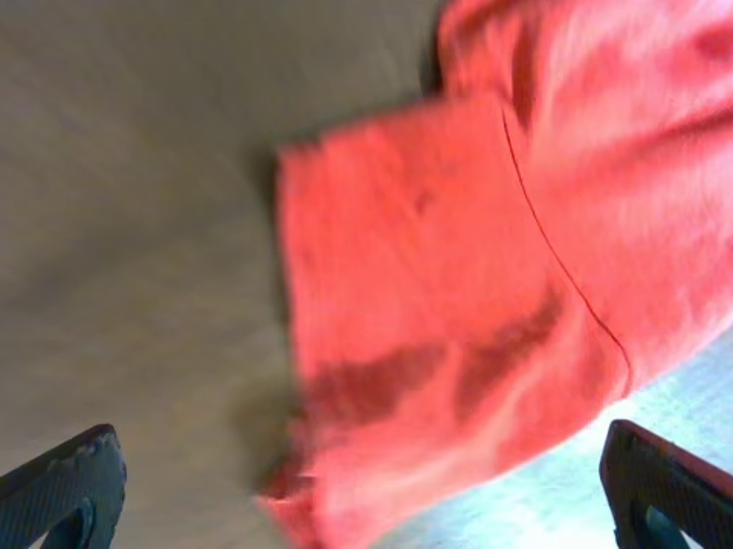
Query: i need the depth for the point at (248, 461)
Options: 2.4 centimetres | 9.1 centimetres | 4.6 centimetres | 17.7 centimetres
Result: 17.7 centimetres
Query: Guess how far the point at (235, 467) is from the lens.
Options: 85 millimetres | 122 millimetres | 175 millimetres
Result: 175 millimetres
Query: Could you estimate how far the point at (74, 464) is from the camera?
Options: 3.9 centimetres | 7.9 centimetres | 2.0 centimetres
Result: 7.9 centimetres
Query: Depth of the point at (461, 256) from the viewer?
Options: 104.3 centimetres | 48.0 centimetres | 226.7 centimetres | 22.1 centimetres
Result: 22.1 centimetres
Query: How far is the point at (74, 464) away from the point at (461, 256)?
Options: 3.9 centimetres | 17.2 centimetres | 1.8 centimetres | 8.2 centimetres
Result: 17.2 centimetres
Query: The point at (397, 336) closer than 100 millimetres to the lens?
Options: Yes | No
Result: No
